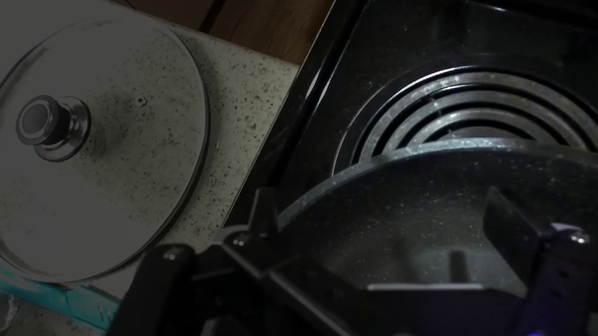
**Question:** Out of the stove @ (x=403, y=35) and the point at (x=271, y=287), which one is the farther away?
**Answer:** The stove @ (x=403, y=35)

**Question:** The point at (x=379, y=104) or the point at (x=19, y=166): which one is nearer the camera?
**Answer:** The point at (x=379, y=104)

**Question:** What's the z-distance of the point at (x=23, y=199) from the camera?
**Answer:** 386 mm

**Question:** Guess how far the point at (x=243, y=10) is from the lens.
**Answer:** 1420 mm

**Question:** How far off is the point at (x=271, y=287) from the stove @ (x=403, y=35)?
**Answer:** 230 mm

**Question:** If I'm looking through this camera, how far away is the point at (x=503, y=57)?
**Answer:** 244 mm

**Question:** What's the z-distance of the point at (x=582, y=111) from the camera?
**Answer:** 221 mm

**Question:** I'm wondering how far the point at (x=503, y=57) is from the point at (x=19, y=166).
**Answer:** 444 mm

